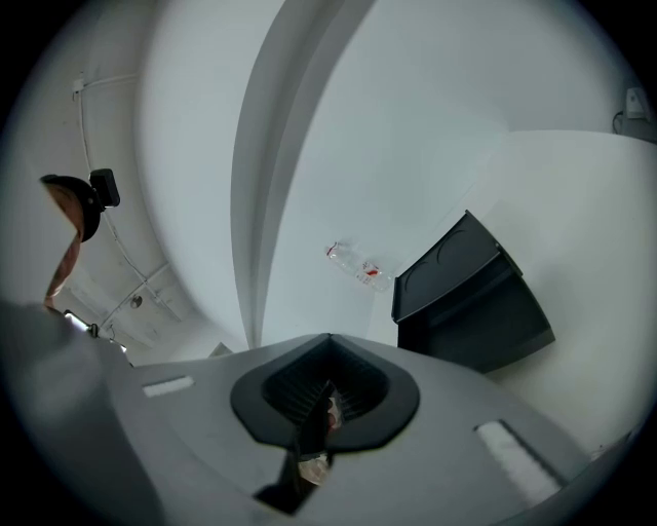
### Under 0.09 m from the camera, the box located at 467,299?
no

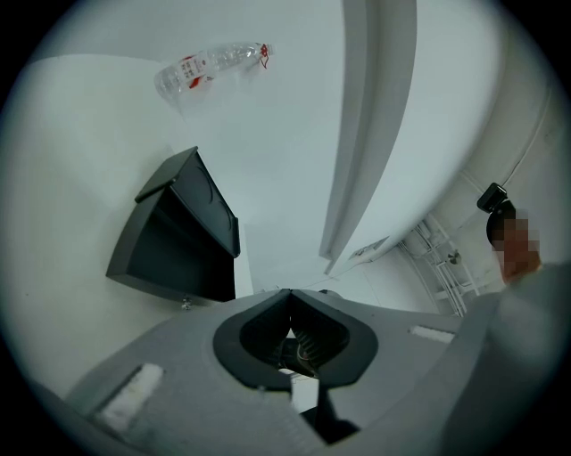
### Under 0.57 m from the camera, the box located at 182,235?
yes

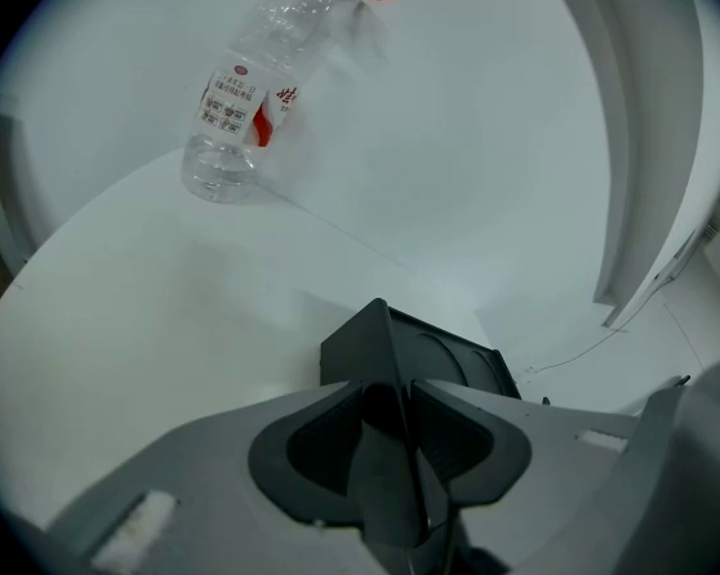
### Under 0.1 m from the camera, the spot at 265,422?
yes

